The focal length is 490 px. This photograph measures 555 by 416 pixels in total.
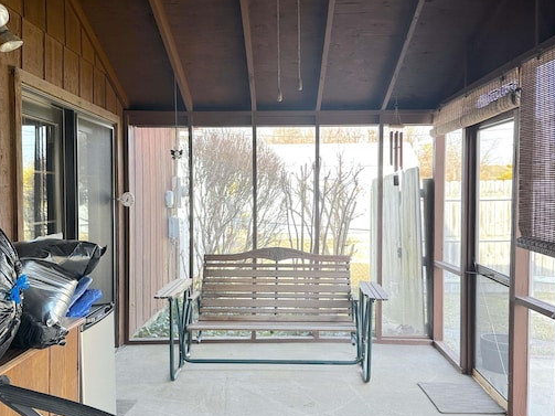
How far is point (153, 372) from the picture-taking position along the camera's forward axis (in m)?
3.85

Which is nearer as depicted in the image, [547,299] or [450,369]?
[547,299]

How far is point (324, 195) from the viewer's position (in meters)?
4.57

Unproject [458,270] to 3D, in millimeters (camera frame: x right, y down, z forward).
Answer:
(1455, 506, 3931)

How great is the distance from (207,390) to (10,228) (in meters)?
1.72

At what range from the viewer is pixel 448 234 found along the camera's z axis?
4.23 m

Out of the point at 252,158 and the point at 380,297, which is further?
the point at 252,158

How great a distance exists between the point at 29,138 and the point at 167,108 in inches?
67.3

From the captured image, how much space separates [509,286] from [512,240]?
0.32 metres

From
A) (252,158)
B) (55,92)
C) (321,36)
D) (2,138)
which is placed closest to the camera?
(2,138)

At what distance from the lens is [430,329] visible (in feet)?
14.9

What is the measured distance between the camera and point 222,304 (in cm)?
400

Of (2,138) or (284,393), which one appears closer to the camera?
(2,138)

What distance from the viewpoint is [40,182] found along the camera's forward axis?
315 cm

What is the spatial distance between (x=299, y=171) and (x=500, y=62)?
192 cm

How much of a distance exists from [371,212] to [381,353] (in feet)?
4.18

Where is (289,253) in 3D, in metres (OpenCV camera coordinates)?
(0.10, 0.38, 4.17)

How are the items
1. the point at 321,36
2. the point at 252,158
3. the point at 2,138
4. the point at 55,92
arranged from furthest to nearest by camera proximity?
the point at 252,158 > the point at 321,36 > the point at 55,92 > the point at 2,138

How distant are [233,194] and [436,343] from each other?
2298 millimetres

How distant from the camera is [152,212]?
15.9 feet

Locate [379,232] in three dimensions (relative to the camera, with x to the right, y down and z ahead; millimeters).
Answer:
(940, 226, 4547)

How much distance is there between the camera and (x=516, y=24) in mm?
3080

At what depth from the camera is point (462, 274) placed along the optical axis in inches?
150
